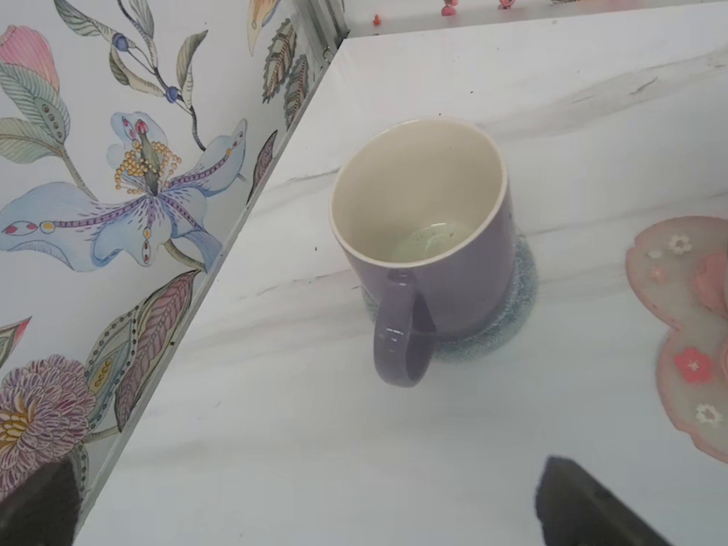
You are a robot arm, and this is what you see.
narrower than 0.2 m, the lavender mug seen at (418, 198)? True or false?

true

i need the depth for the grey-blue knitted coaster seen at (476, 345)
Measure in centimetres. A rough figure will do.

27 cm

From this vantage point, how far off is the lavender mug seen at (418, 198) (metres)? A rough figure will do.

0.29 m

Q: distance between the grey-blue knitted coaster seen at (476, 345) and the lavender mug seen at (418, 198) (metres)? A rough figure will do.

0.08 m

